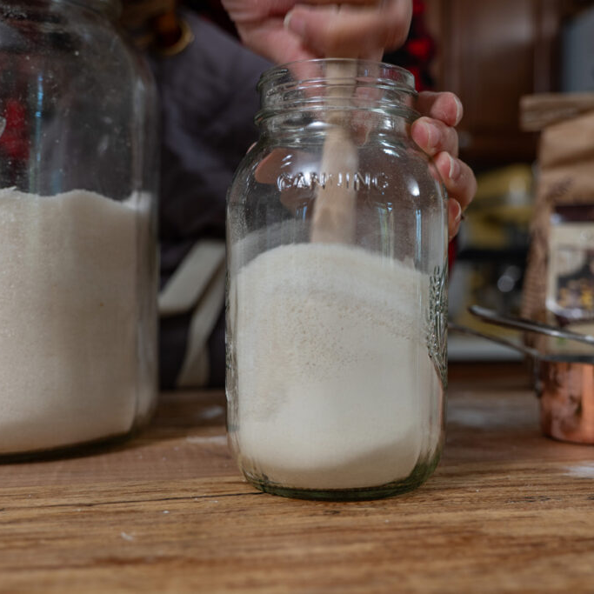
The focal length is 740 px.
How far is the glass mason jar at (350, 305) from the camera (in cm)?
42.2
